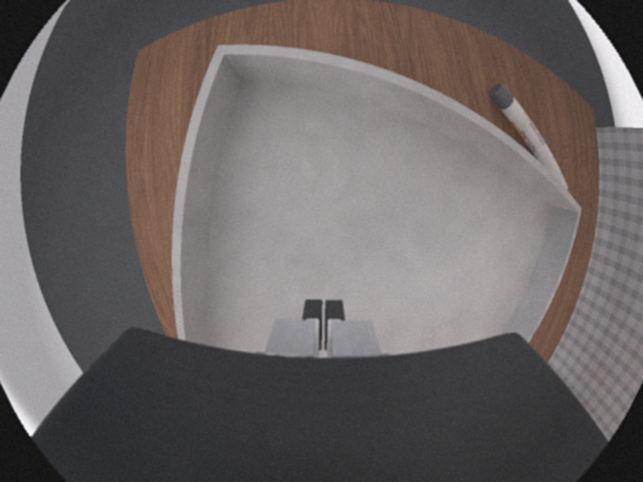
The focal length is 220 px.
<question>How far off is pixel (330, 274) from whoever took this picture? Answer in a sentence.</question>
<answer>The distance from the camera to pixel (330, 274) is 5.4in.</answer>
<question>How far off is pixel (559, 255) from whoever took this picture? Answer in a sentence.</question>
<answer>The distance from the camera to pixel (559, 255) is 4.4in.</answer>
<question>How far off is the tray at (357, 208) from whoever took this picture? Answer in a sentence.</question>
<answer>The distance from the camera to the tray at (357, 208) is 5.0in.</answer>
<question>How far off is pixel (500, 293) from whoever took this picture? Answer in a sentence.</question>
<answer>The distance from the camera to pixel (500, 293) is 5.7in.</answer>
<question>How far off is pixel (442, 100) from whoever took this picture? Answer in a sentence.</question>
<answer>The distance from the camera to pixel (442, 100) is 3.1in.</answer>
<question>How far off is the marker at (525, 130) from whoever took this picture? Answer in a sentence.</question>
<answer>The distance from the camera to the marker at (525, 130) is 3.9in.</answer>
